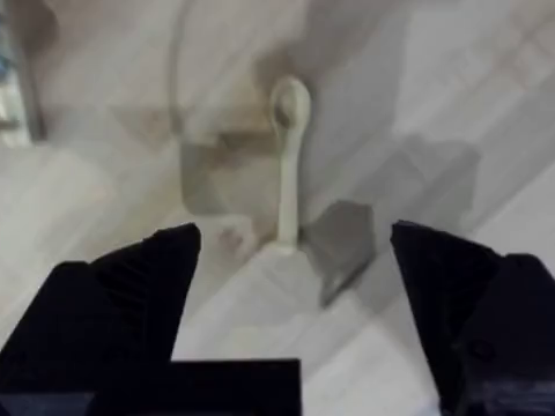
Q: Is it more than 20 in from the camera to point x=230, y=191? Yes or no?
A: No.
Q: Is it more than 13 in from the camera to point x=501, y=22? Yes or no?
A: No.
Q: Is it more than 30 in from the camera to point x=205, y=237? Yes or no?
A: No.
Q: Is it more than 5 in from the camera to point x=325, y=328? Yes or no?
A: Yes.
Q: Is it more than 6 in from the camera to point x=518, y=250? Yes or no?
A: Yes.
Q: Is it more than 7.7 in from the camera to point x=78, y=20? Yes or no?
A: Yes.
